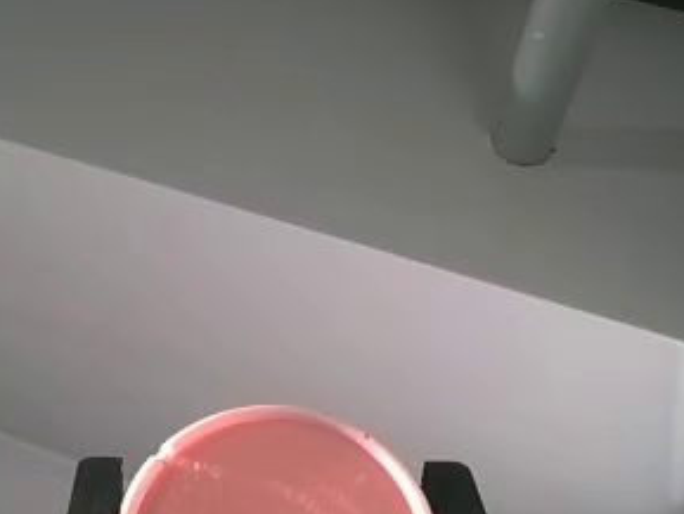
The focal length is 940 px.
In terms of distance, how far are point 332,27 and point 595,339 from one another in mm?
362

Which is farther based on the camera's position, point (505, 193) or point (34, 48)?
point (34, 48)

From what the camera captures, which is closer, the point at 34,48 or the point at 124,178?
the point at 124,178

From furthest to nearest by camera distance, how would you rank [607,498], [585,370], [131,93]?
[607,498] → [131,93] → [585,370]

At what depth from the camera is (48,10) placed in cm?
82.9

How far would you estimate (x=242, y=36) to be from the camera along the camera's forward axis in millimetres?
831

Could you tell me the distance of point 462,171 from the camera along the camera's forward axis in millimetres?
742

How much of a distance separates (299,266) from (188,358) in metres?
0.197

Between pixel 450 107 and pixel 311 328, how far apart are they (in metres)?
0.210

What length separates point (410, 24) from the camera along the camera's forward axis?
2.834 feet

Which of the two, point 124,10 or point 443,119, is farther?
point 124,10

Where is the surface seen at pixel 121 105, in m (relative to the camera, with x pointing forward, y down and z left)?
(0.755, -0.122, 0.178)

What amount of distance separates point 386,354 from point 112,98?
30.3cm

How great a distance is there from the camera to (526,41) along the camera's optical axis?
2.288ft

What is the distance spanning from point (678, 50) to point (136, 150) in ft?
1.567

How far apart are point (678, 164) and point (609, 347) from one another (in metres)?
0.181

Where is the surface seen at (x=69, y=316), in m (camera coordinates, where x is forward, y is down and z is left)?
(0.857, 0.055, 0.257)

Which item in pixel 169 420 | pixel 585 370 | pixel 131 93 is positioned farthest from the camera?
pixel 169 420

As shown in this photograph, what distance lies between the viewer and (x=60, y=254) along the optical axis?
2.613 feet

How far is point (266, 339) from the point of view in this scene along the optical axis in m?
0.795

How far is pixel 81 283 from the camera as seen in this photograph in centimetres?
81.5

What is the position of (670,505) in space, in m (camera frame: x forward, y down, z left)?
(0.800, 0.209, -0.272)

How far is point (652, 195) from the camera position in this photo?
0.747m
